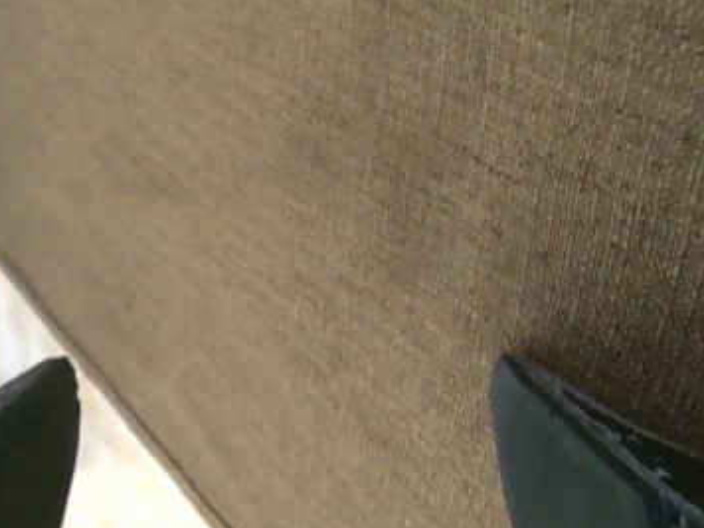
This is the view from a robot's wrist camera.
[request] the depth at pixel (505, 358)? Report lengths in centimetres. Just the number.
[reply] 14.7
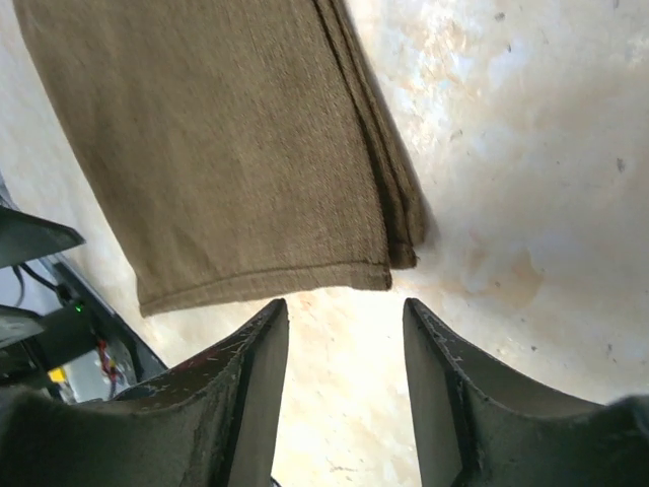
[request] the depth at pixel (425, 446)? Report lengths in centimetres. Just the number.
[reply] 9.6
